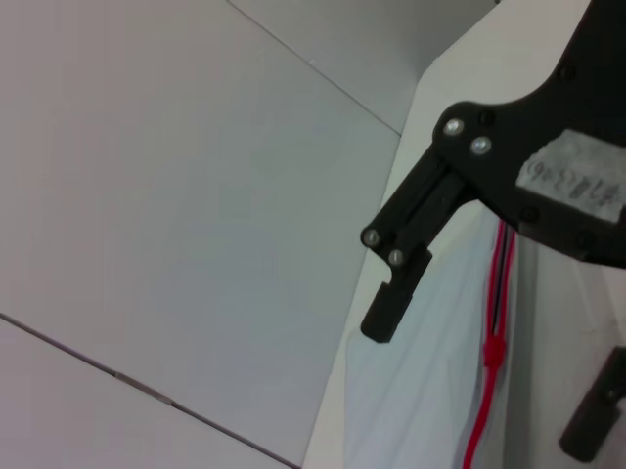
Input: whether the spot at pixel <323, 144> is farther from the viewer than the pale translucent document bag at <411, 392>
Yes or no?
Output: Yes
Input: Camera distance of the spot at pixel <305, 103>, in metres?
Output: 0.726 m
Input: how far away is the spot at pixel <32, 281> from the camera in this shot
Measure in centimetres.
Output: 45.9 cm
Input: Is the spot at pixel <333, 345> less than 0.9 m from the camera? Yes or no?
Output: Yes
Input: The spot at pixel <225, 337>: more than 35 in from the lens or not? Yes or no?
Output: No
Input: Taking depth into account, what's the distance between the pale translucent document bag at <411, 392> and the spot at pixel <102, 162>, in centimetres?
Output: 33.0 cm
